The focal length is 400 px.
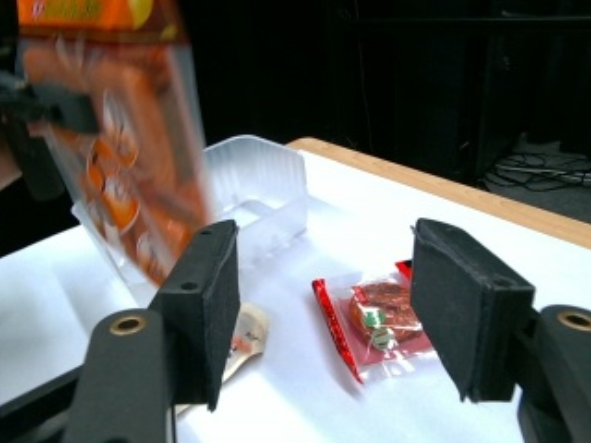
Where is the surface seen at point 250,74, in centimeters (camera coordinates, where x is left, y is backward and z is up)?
(16.4, -145.6, 53.5)

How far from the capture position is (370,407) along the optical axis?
0.29 meters

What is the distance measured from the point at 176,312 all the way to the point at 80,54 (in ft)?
0.58

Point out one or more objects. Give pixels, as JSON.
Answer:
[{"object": "clear plastic tray", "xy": [257, 198]}]

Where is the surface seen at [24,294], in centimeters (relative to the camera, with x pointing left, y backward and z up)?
(31.0, -45.2, -8.4)

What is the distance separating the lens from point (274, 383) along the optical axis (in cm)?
31.4

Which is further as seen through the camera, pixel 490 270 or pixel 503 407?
pixel 503 407

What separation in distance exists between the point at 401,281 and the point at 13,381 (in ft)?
1.18

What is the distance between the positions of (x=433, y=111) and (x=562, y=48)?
716mm

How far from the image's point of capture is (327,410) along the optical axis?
0.946 ft

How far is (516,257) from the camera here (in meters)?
0.40

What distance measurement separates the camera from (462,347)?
79mm

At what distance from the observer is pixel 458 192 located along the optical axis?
537mm

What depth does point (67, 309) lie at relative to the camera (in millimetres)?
423

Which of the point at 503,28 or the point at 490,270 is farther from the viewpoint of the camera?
the point at 503,28

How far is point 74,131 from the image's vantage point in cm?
21.1

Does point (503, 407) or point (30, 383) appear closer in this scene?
point (503, 407)

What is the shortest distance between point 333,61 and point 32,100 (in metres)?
1.44
